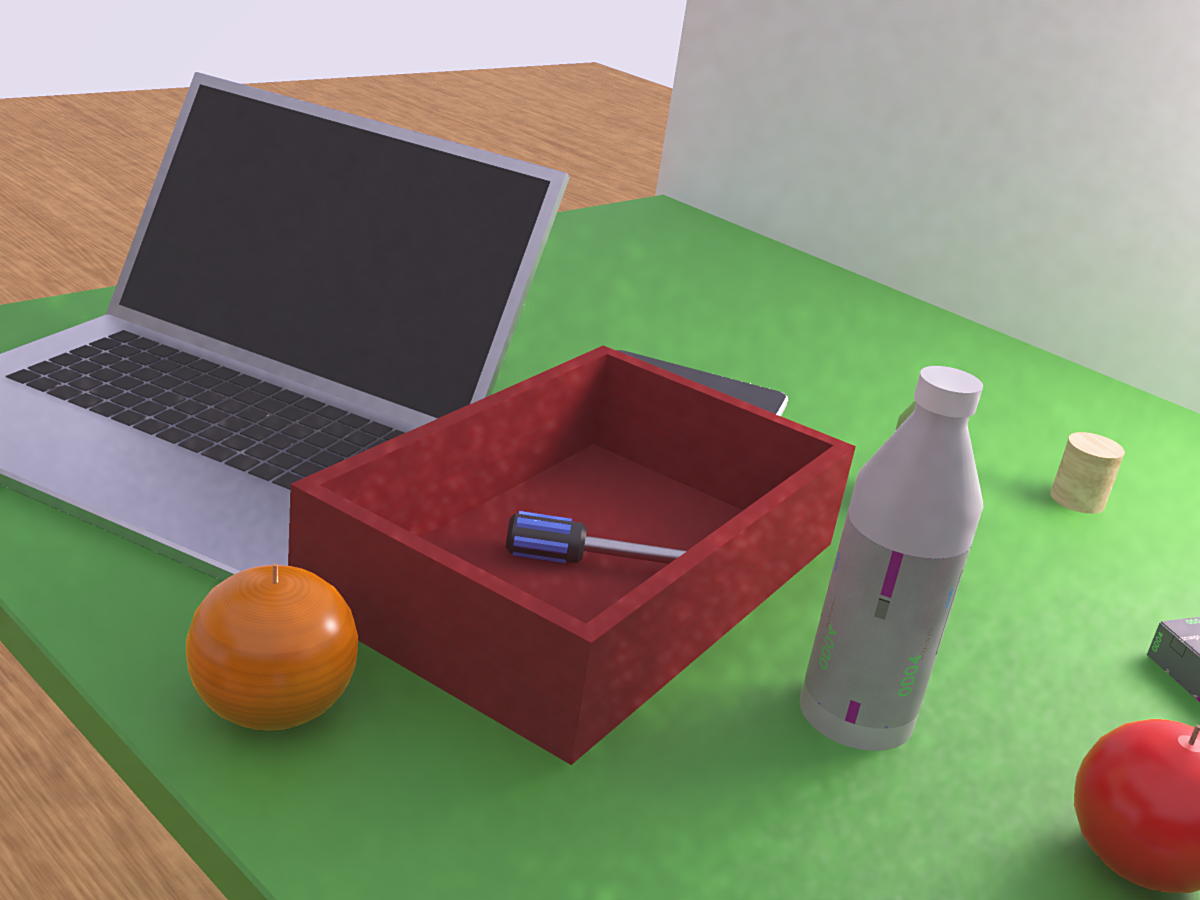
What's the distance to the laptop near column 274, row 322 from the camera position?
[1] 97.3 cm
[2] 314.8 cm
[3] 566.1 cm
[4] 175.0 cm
[1] 97.3 cm
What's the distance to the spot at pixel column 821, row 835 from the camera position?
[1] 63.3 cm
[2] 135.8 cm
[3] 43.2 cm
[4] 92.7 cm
[1] 63.3 cm
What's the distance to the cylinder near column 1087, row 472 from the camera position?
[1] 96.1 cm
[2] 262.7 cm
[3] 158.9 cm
[1] 96.1 cm
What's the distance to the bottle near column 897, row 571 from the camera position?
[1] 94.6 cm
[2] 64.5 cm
[2] 64.5 cm
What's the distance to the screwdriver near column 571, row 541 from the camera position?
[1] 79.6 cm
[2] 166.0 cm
[1] 79.6 cm
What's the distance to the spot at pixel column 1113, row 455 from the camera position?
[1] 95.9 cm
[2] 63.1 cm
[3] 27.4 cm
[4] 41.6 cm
[1] 95.9 cm
